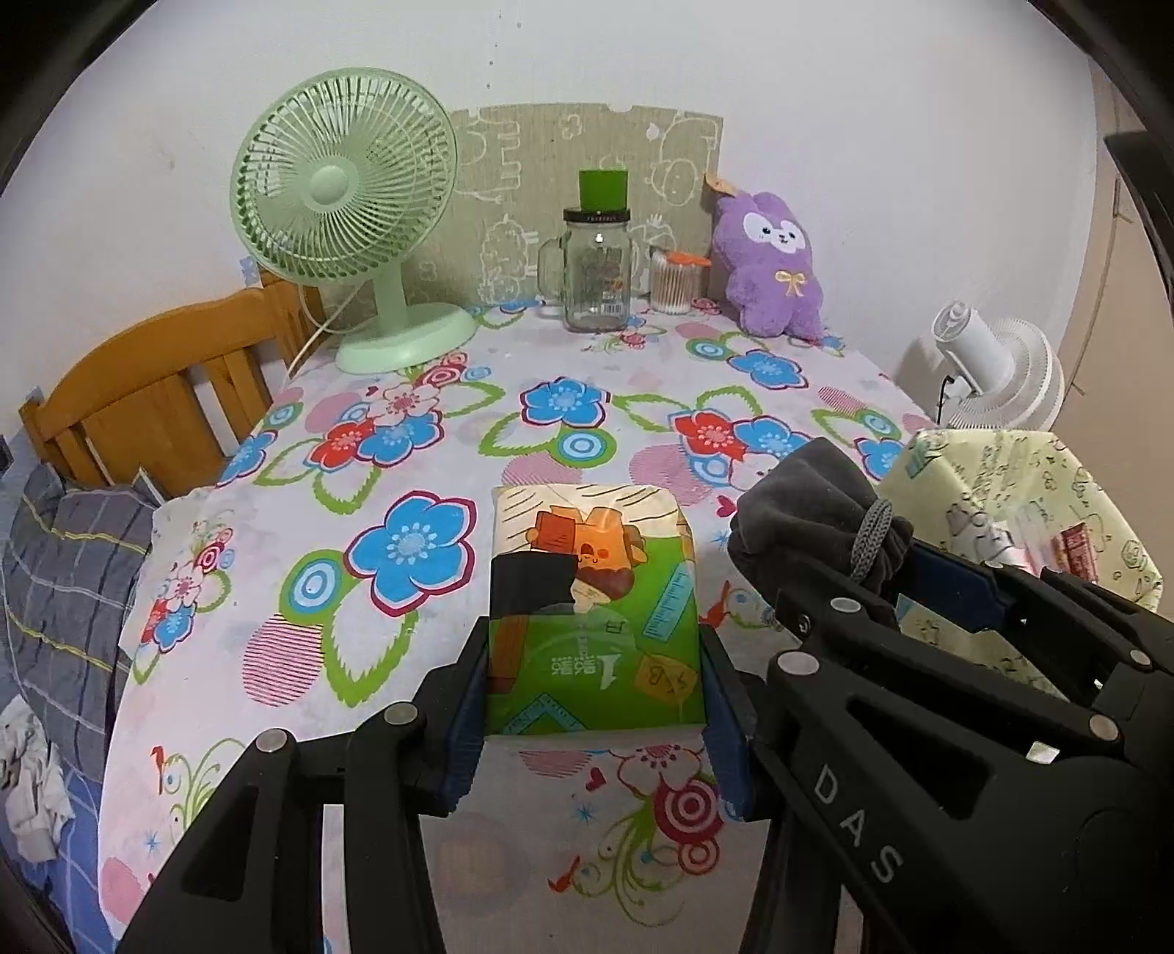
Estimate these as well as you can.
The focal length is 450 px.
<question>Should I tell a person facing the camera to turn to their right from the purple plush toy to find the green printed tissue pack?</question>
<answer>yes</answer>
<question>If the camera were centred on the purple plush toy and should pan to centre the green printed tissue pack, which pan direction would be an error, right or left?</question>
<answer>right</answer>
